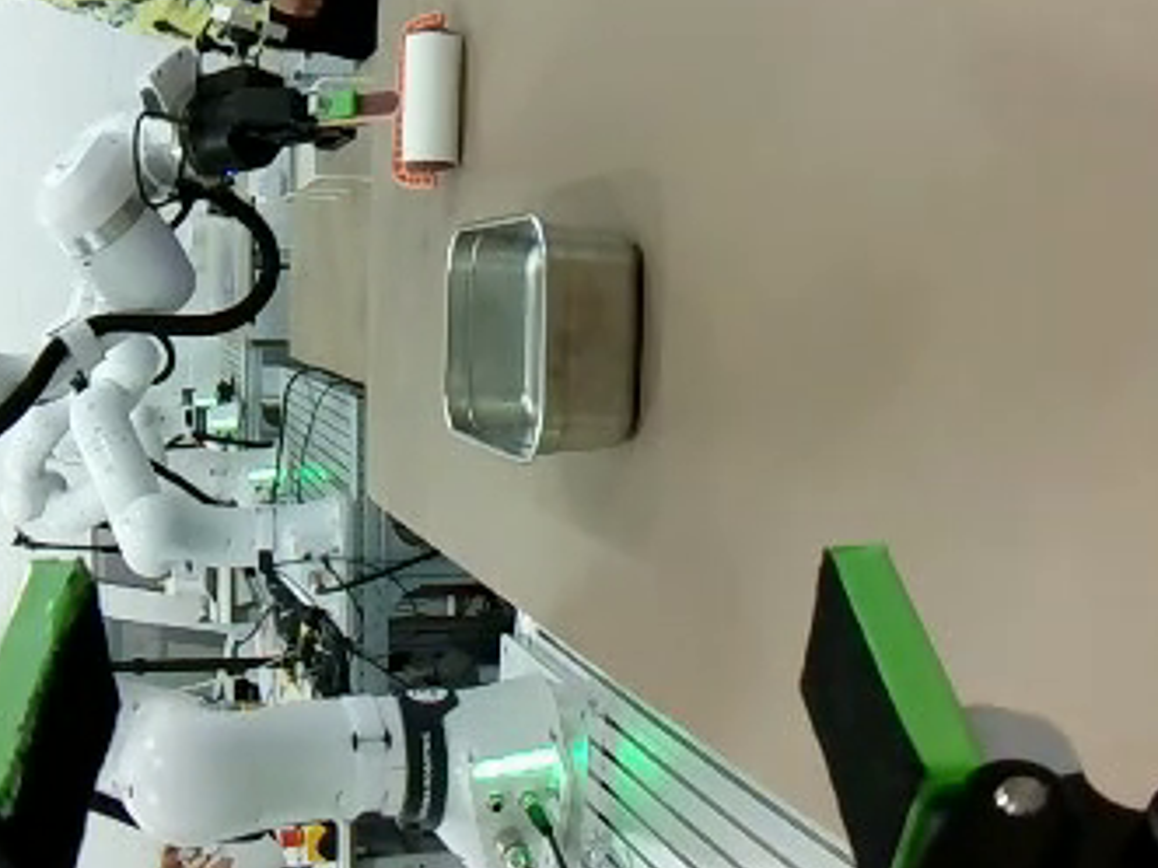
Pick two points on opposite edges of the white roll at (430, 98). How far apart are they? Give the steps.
Real size ≈ 10.0 cm
Opposite edges: (429, 163), (433, 34)
Size in the image = √((433 − 429)² + (163 − 34)²) = 129 px
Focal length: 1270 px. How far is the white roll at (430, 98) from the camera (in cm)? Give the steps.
Depth = focal length × real size / size in the image = 1270 × 10.0 / 129 = 98.4 cm
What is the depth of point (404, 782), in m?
1.040
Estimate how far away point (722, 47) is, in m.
0.565
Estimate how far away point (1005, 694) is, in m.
0.355
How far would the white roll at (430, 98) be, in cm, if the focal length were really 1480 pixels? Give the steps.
Depth = focal length × real size / size in the image = 1480 × 10.0 / 129 = 114.7 cm
